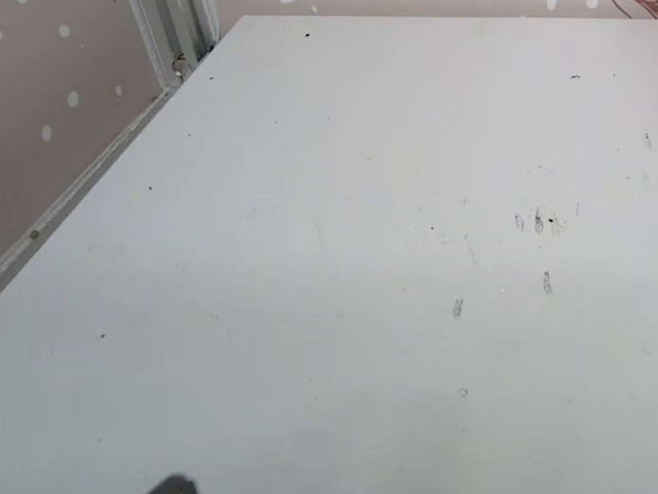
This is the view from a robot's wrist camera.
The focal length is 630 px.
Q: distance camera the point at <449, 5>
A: 46.8 cm.
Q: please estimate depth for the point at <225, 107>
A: 41.7 cm.
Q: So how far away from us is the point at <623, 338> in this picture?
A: 23.6 cm.
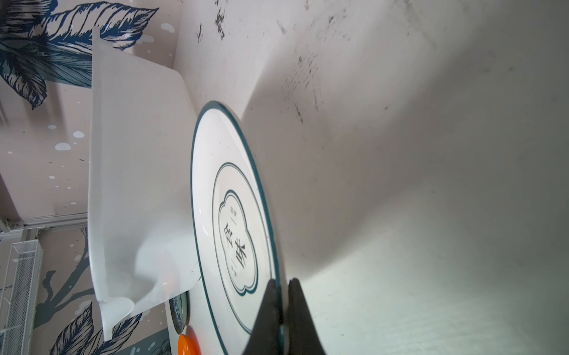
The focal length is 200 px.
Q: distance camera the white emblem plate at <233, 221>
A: 15.9 cm.
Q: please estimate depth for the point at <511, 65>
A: 8.4 cm.
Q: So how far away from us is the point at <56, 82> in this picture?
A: 46.2 cm.
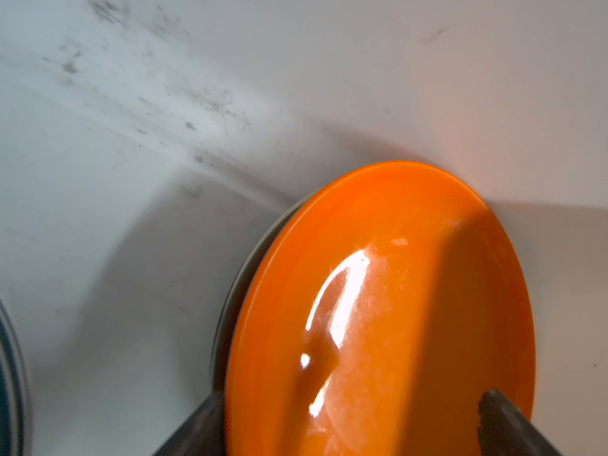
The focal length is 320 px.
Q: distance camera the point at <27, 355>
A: 13.1 cm.
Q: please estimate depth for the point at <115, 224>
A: 14.2 cm.
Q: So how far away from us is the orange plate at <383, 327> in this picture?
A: 13.7 cm.
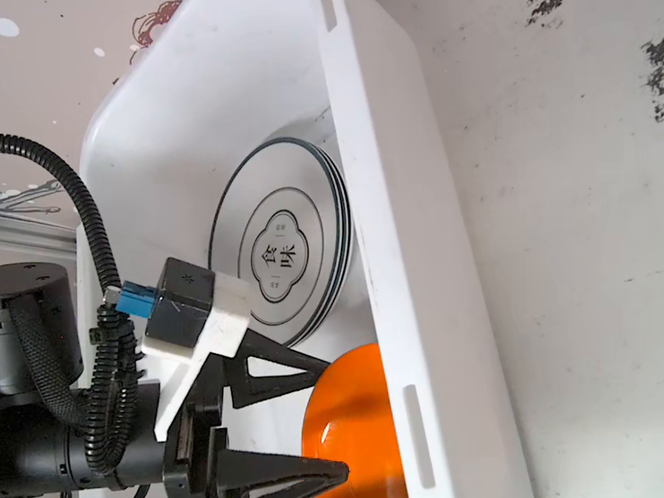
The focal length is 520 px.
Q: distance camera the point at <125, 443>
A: 29.1 cm.
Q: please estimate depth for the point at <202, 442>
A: 30.7 cm.
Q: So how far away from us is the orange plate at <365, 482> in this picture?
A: 36.5 cm.
